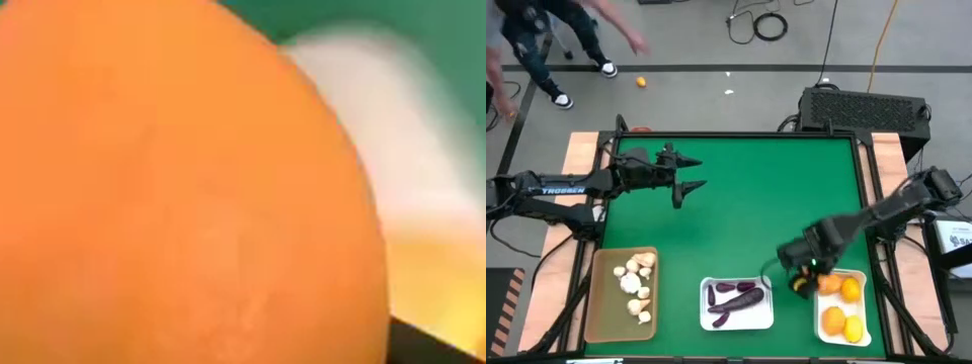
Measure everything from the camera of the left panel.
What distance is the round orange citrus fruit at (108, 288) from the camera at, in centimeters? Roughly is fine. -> About 7 centimeters.
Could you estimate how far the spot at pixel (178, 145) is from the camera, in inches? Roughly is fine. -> About 3 inches.
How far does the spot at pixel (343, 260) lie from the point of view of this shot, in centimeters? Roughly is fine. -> About 8 centimeters.
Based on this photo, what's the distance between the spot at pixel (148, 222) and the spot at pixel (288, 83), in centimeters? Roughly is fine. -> About 2 centimeters.
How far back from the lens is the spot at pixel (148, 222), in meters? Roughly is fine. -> About 0.07 meters.
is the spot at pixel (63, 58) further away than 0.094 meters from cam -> No.
